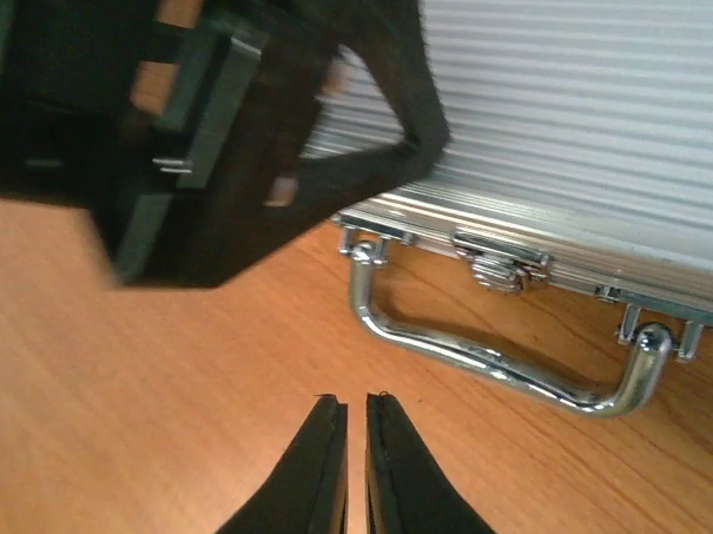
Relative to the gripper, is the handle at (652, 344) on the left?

Nope.

